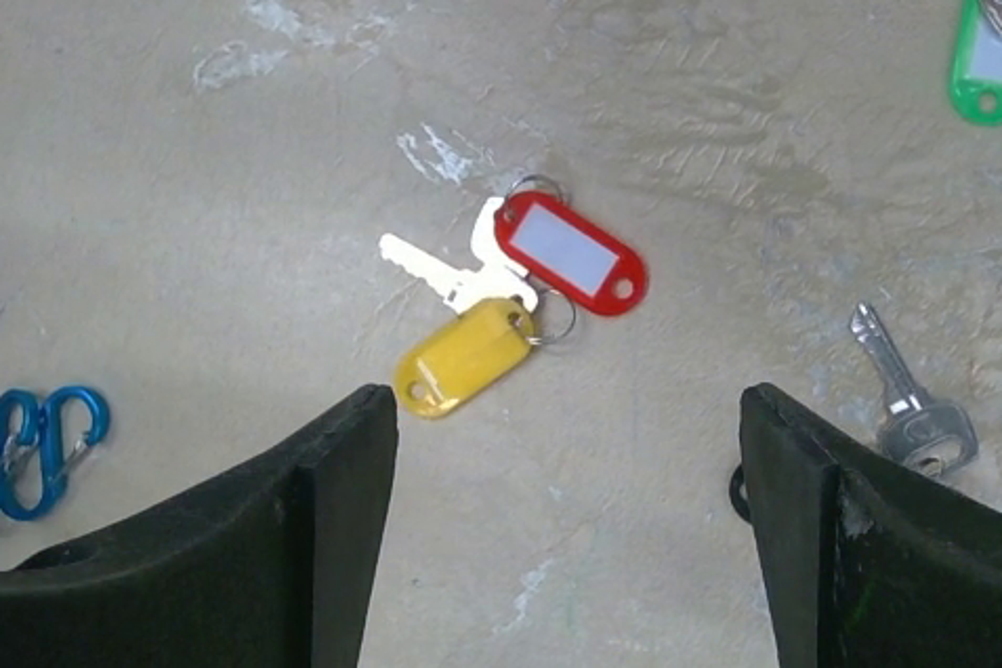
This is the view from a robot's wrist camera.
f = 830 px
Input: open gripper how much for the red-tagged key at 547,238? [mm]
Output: 22 mm
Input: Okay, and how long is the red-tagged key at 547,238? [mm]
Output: 49 mm
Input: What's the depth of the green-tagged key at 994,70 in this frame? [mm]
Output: 225 mm
